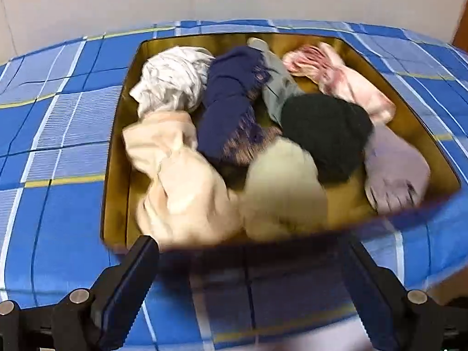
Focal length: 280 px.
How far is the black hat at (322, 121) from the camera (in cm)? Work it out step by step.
Physical span: about 8.7 cm
Edges: (300, 94), (361, 168)
Span in pixels = sqrt((361 - 300)^2 + (168 - 94)^2) = 96 px
Distance from the camera = focal length * physical span / span in pixels = 280 * 8.7 / 96 = 25.4 cm
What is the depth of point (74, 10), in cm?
40.2
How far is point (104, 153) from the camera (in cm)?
25.9
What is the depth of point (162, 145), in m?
0.22
